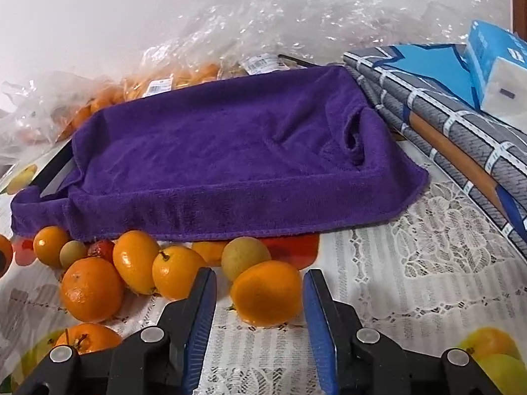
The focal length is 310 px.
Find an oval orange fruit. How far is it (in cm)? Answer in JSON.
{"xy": [267, 292], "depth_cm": 13.6}
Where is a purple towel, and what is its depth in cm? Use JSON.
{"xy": [278, 153], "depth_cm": 25.2}
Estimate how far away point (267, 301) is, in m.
0.135
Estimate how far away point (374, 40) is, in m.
0.356
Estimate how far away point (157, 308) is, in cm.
16.7
